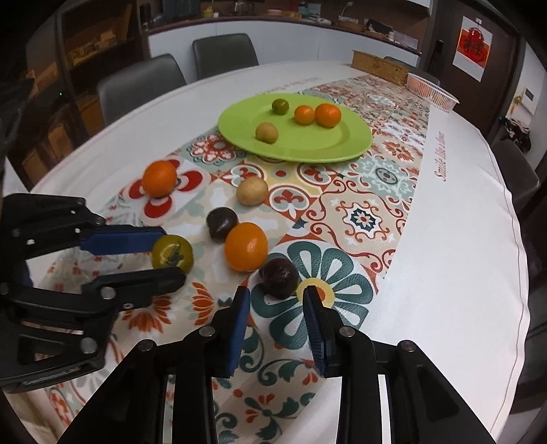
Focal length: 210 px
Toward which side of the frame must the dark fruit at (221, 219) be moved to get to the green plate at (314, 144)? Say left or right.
Right.
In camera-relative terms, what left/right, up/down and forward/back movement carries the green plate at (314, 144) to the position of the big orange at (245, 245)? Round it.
Left: 7 cm, then down: 12 cm, then back: 11 cm.
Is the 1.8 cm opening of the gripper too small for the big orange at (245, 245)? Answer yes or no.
Yes.
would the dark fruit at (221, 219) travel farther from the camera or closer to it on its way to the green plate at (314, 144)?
Farther.
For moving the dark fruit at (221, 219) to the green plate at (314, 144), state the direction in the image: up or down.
Up.
